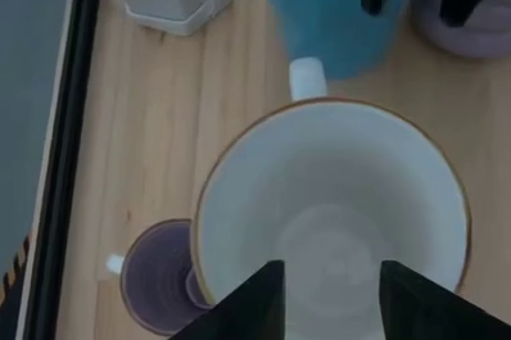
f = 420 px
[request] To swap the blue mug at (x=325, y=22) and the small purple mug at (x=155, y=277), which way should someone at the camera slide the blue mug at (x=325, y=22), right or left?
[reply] left
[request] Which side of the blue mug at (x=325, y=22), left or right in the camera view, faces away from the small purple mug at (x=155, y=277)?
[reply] right
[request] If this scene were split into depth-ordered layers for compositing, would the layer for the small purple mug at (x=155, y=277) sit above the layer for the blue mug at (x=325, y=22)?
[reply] no
